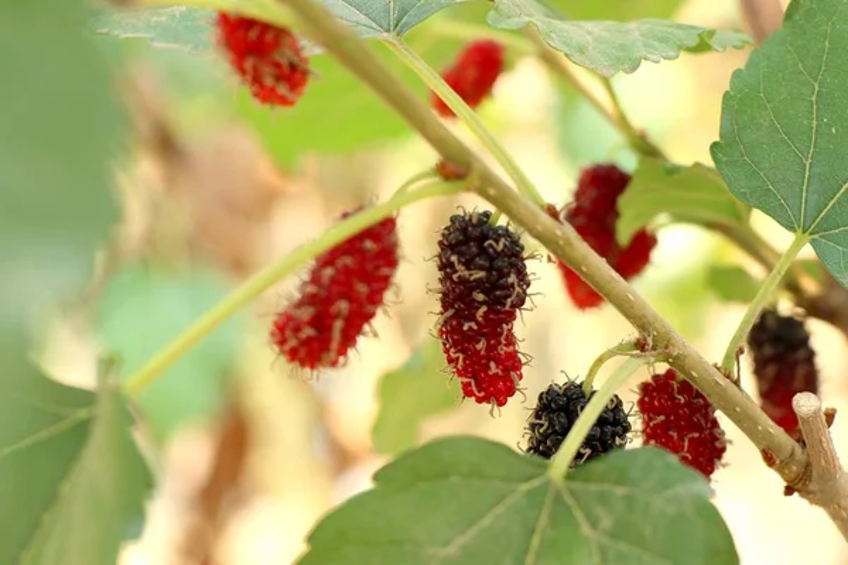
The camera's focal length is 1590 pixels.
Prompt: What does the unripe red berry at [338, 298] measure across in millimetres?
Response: 11

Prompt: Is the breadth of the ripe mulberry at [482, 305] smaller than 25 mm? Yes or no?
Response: yes

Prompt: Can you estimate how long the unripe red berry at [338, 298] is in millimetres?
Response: 25

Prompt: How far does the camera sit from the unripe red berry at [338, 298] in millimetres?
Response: 222

